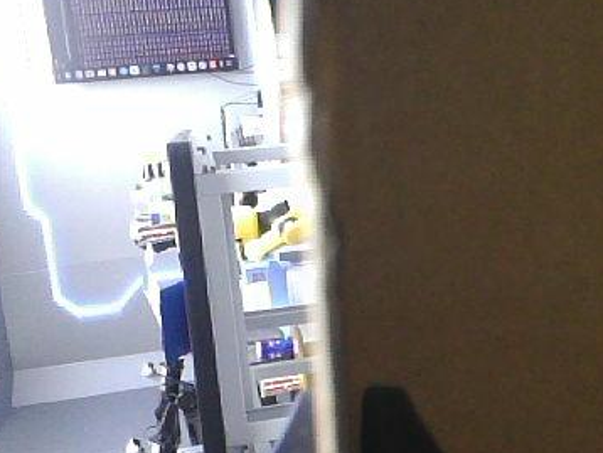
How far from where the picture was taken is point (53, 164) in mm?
4625

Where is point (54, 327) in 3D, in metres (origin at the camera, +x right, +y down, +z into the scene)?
(-1.403, 0.579, 4.857)

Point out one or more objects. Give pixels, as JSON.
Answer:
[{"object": "box", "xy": [590, 174]}]

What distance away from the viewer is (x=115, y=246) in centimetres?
478.7

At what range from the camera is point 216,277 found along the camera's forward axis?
1.741 metres

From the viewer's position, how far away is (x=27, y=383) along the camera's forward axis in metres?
4.897

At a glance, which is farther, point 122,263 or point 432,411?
point 122,263

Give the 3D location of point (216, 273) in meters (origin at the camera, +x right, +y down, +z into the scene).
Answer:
(-0.176, 0.098, 1.739)

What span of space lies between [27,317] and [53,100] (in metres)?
1.242

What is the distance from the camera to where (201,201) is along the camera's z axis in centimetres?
170.6

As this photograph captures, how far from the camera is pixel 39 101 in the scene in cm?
453.3

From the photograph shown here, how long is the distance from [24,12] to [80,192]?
0.978 metres

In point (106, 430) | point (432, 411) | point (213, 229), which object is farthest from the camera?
point (106, 430)

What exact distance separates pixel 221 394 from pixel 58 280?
322.2cm

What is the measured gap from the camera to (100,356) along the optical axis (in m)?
4.922

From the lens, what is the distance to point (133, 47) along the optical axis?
453.1cm

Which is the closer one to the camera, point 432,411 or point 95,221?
point 432,411

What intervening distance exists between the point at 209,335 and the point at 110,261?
3167mm
